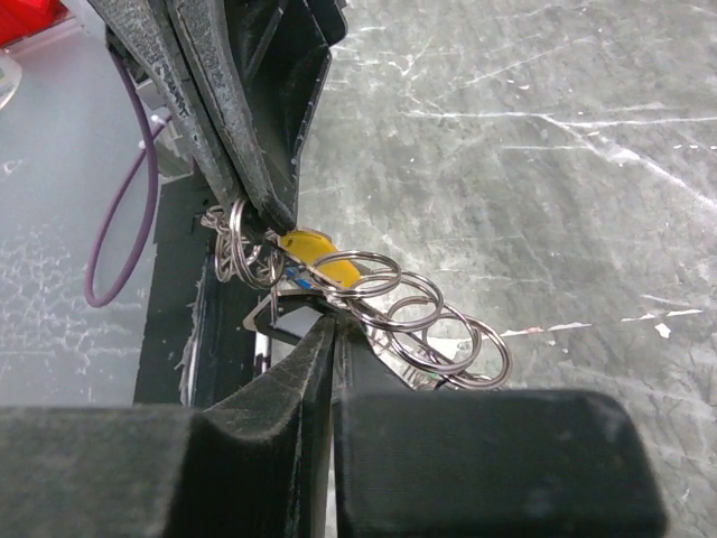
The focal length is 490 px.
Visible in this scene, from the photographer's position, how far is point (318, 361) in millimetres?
108

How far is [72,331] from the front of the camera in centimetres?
43.7

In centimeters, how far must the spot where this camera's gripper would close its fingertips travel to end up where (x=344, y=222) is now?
24.1

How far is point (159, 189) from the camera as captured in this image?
46.8 centimetres

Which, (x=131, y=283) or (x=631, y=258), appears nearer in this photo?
(x=631, y=258)

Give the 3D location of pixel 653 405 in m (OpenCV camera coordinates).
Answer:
(0.161, 0.074, 0.264)

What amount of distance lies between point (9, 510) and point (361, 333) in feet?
0.326

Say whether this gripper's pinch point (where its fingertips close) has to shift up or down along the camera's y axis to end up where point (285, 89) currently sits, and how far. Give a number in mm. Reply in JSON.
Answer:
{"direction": "up", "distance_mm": 70}

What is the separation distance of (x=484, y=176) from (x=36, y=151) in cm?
53.4

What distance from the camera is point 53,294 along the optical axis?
466mm

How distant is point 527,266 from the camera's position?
0.319 m

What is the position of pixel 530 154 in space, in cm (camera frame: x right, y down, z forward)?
(12.4, -8.3, 35.0)

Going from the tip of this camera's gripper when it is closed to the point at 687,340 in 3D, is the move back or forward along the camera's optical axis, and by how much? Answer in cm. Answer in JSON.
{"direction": "forward", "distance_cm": 12.1}

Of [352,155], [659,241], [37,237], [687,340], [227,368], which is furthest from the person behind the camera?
[37,237]

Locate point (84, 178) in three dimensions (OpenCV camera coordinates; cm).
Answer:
(-29.6, -9.8, 52.1)

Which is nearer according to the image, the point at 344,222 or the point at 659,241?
the point at 659,241

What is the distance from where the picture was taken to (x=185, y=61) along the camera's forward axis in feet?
0.362

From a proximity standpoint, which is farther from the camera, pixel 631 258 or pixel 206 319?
pixel 206 319

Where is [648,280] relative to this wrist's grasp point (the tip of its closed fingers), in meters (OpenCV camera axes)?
(0.179, -0.011, 0.140)

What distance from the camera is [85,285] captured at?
17.56 inches

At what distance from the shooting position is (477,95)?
386 mm

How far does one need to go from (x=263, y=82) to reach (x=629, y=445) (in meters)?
0.120

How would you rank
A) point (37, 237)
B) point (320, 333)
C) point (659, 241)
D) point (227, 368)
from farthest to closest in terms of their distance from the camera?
point (37, 237) → point (227, 368) → point (659, 241) → point (320, 333)

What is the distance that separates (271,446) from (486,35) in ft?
1.402

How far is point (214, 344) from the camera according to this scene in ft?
1.235

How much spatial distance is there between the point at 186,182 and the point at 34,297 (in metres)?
0.193

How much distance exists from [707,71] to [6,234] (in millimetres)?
670
